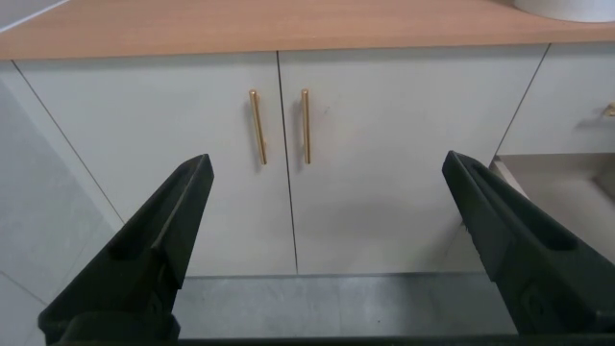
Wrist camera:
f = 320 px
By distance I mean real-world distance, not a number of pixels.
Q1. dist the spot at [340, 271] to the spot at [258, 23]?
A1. Approximately 68.5 centimeters.

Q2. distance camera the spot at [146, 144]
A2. Approximately 57.5 centimeters.

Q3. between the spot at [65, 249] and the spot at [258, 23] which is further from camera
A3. The spot at [65, 249].

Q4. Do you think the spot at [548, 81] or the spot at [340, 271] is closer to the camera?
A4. The spot at [548, 81].

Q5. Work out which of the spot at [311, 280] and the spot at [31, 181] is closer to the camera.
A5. The spot at [31, 181].

